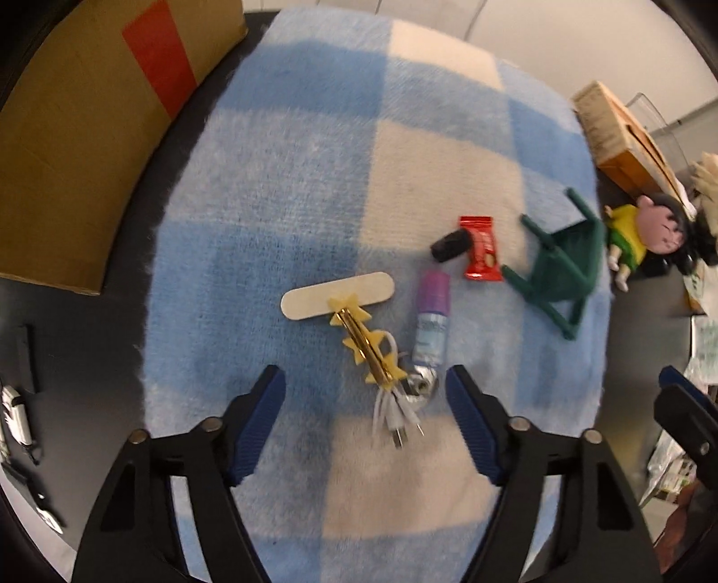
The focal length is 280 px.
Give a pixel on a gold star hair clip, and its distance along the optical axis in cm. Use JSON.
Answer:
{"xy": [366, 343], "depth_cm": 14.0}

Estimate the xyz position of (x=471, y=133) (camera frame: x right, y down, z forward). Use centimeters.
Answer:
(8.7, -13.3, 18.6)

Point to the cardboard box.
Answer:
(67, 134)

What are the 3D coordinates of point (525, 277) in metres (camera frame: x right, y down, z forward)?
(0.119, -0.014, 0.180)

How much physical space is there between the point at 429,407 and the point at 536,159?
0.23 m

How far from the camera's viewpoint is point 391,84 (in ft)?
0.58

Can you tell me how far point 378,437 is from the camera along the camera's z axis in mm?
151

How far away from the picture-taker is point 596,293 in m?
0.20

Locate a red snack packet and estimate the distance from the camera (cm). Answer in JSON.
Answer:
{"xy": [480, 253], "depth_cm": 15.8}

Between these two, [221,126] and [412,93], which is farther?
[412,93]

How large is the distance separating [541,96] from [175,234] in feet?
1.32

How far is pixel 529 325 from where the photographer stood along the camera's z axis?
0.18 meters

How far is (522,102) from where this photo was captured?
0.680 feet

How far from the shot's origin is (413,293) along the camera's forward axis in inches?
6.40

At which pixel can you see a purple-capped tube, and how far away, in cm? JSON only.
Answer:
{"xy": [430, 321], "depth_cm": 14.9}

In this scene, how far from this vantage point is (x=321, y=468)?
142 mm

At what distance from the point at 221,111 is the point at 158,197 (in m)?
0.08

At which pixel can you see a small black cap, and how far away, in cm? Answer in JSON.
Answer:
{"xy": [448, 244], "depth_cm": 15.2}

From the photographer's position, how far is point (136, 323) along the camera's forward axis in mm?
130

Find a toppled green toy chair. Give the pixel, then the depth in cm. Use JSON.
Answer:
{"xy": [560, 265], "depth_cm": 12.3}

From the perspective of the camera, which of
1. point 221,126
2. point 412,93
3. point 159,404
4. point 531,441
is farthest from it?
point 412,93

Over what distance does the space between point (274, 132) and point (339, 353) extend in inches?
5.94

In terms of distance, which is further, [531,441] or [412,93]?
[412,93]
